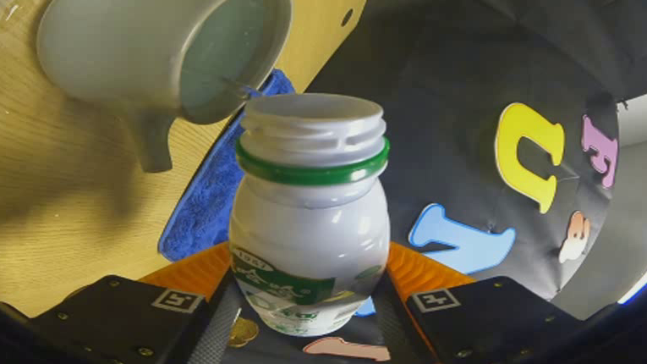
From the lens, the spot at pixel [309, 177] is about 0.07m away.
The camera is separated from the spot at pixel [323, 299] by 0.10m.
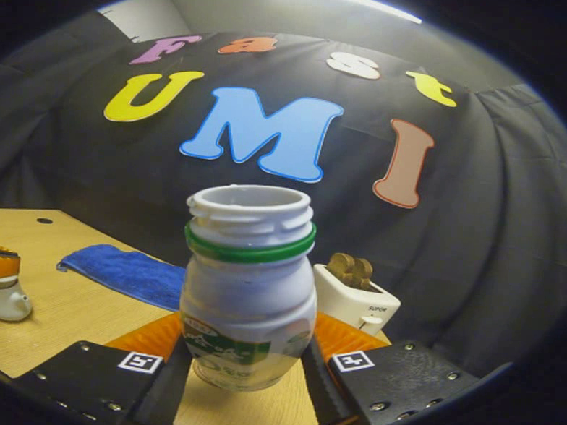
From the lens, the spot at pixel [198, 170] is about 0.48m away.
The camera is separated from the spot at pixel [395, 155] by 0.52m.
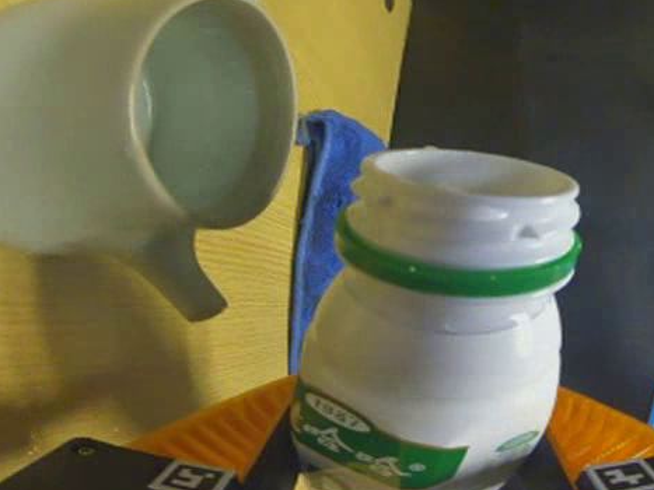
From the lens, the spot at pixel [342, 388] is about 0.08m away.
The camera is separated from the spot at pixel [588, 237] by 0.42m.
